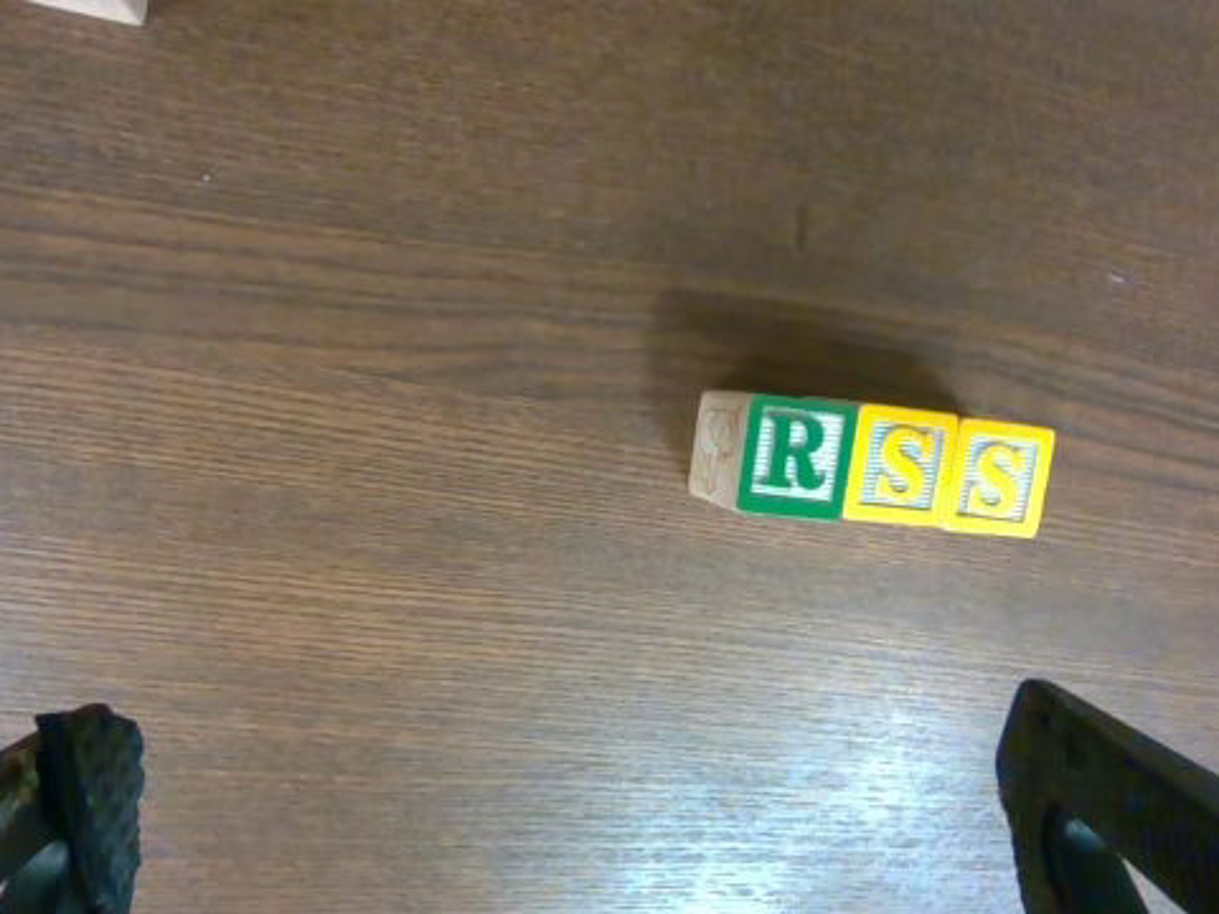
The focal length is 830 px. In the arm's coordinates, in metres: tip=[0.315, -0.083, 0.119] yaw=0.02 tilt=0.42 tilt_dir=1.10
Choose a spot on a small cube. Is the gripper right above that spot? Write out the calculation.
Small cube: pixel (1004, 453)
Spot straight below the gripper: (443, 539)
Offset right in the picture ≈ 0.148 m
Offset up in the picture ≈ 0.024 m
Picture right, in the arm's axes = (cos(yaw), sin(yaw)) = (cos(0.02), sin(0.02)) = (1.000, 0.020)
Picture up, in the arm's axes = (-sin(yaw), cos(yaw)) = (-0.020, 1.000)
Move = offset right × picture right + offset up × picture up = 0.148 × (1.000, 0.020) + 0.024 × (-0.020, 1.000) = (0.148, 0.027) m
Target = tip + move = (0.315, -0.083) + (0.148, 0.027) = (0.463, -0.056) m
Length of the move = √(0.148² + 0.027²) = 0.150 m
Lined up (within 0.02 m)? 0.150 ≥ 0.02, so no
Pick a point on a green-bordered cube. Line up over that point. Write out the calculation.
Green-bordered cube: pixel (773, 453)
Spot straight below the gripper: (443, 539)
Offset right in the picture ≈ 0.080 m
Offset up in the picture ≈ 0.025 m
Picture right, in the arm's axes = (cos(yaw), sin(yaw)) = (cos(0.02), sin(0.02)) = (1.000, 0.020)
Picture up, in the arm's axes = (-sin(yaw), cos(yaw)) = (-0.020, 1.000)
Move = offset right × picture right + offset up × picture up = 0.080 × (1.000, 0.020) + 0.025 × (-0.020, 1.000) = (0.080, 0.027) m
Target = tip + move = (0.315, -0.083) + (0.080, 0.027) = (0.395, -0.056) m
Length of the move = √(0.080² + 0.027²) = 0.084 m
Lined up before moving (within 0.02 m)? 0.084 ≥ 0.02, so no
